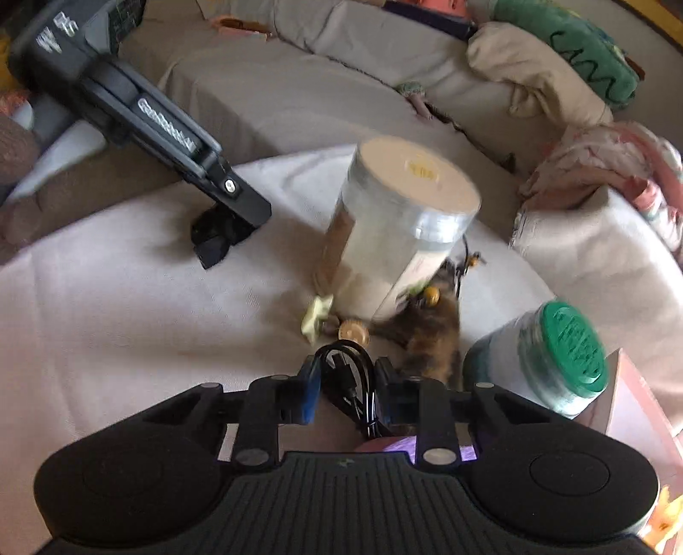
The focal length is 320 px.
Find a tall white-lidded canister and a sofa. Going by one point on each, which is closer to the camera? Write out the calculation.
Tall white-lidded canister: pixel (397, 230), depth ≈ 15.2 cm
Sofa: pixel (273, 94), depth ≈ 60.6 cm
Depths: 15.2 < 60.6
Closer to the camera: tall white-lidded canister
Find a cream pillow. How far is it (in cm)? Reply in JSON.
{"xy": [533, 77], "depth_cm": 57.5}
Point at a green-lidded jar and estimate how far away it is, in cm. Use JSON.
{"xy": [550, 354], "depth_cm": 13.9}
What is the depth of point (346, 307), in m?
0.202
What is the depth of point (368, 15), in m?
0.844
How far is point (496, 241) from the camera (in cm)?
32.7
